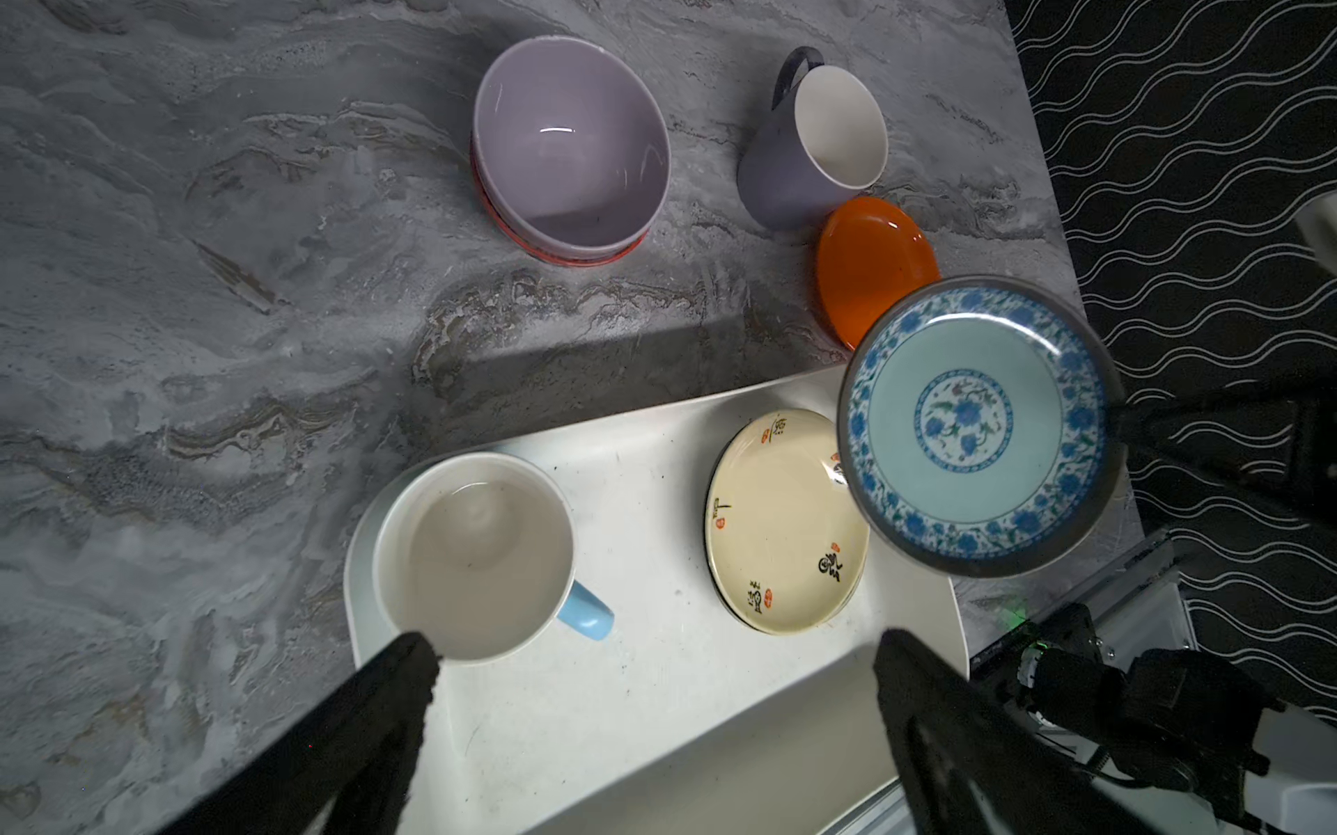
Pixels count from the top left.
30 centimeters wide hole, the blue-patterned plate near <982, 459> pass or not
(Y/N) Y
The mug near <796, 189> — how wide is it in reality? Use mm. 95 millimeters
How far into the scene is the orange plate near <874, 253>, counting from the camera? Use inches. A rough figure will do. The orange plate near <874, 253> sits about 18 inches away.
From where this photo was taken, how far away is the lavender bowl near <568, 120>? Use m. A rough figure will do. Somewhere near 0.31 meters.
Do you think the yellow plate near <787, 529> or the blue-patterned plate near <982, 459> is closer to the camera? The blue-patterned plate, I think.
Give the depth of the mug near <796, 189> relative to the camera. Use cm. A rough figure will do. Somewhere near 35 centimeters.
